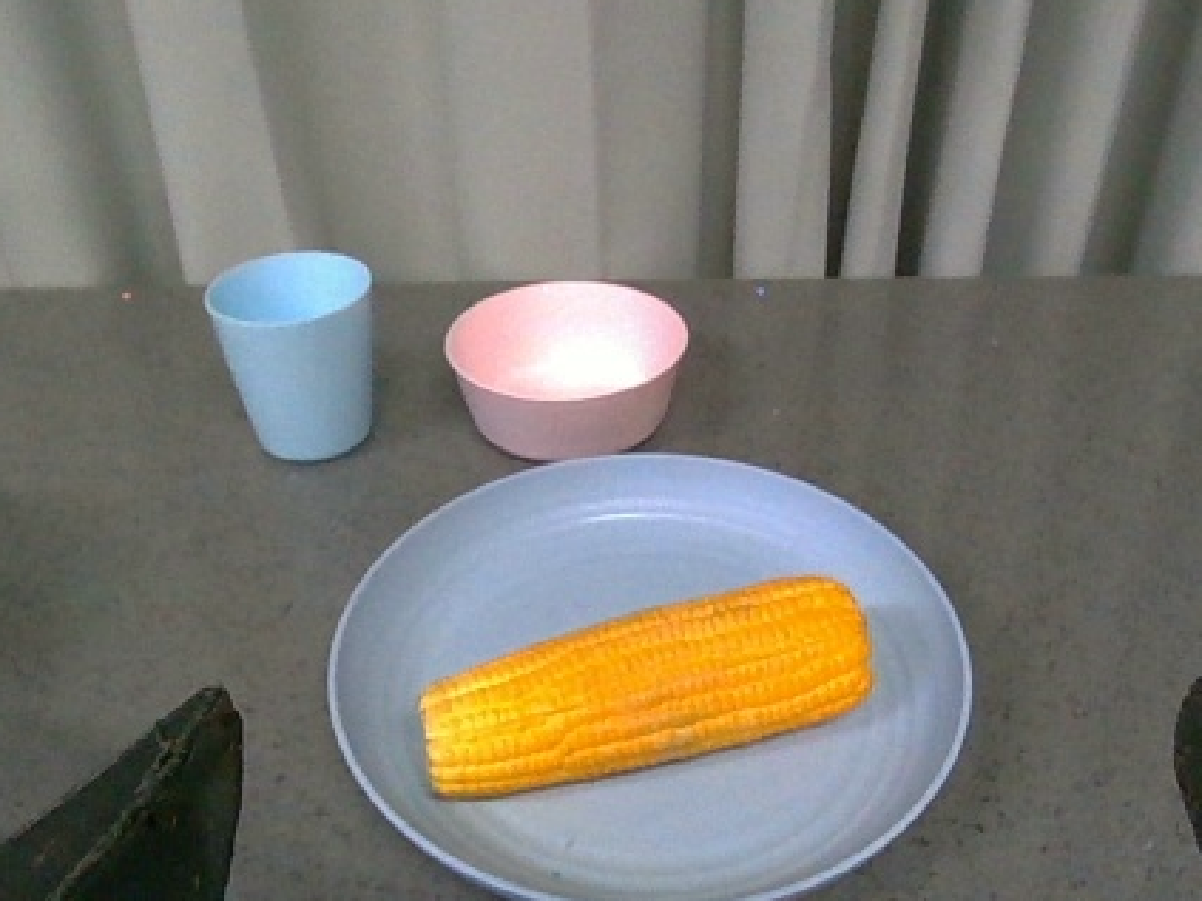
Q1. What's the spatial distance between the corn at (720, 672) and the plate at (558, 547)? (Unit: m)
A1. 0.128

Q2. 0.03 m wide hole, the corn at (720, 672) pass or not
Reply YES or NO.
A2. NO.

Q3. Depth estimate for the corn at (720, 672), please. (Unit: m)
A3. 0.369

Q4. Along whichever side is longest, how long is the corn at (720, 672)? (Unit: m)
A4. 0.150

